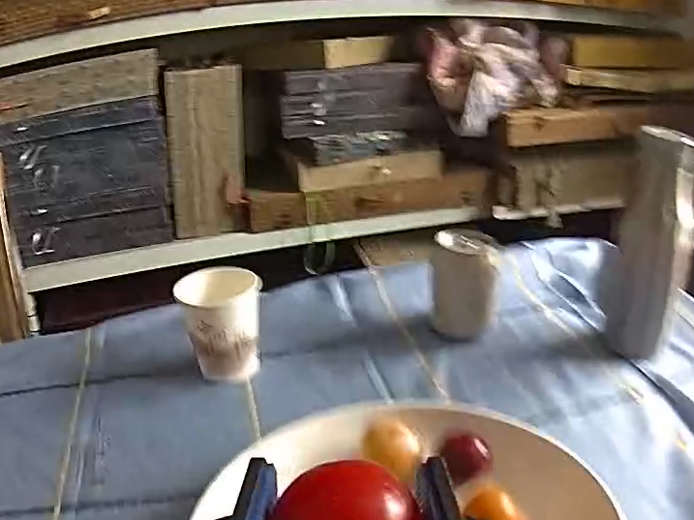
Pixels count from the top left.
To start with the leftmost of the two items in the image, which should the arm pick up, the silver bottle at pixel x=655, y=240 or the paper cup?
the paper cup
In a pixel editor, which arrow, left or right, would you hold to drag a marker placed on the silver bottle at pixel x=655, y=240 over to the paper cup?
left
